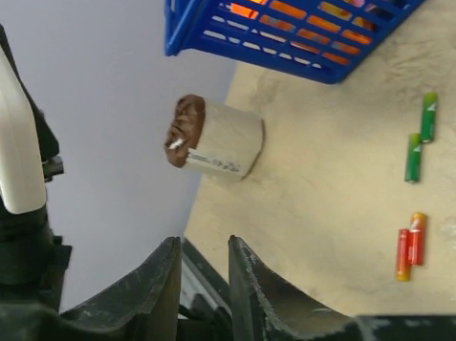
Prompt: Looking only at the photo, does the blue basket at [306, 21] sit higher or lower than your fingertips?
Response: higher

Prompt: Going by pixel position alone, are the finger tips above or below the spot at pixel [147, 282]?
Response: above

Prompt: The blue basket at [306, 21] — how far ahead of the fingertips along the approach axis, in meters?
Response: 0.281 m

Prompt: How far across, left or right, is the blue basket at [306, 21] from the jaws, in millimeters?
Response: right 97 mm

